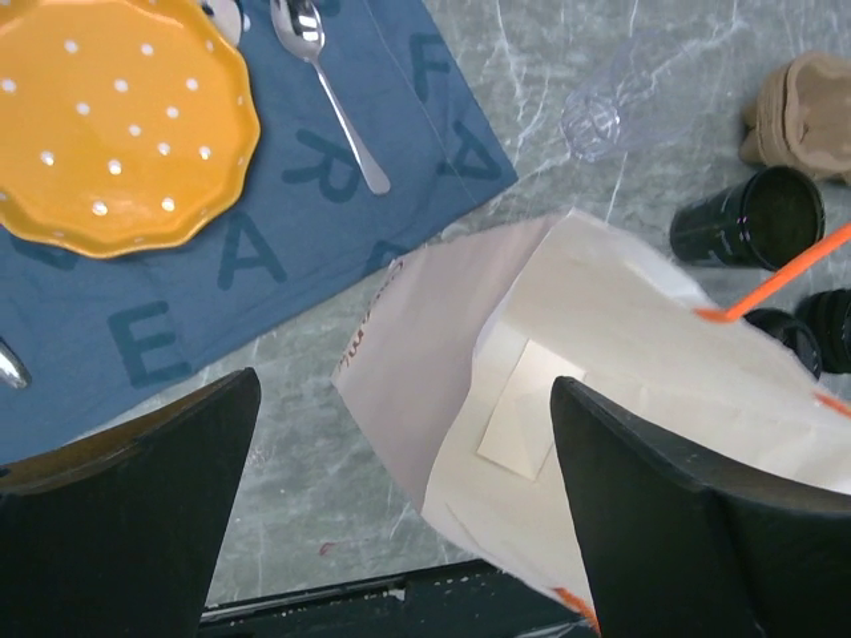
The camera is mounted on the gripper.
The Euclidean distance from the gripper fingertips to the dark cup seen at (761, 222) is 0.416 metres.
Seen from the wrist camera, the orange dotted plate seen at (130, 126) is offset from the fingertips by 0.203 metres to the left.
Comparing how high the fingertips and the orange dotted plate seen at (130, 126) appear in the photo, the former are lower.
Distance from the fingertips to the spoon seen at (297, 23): 0.349 metres.
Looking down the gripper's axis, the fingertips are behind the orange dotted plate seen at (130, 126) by 0.253 metres.
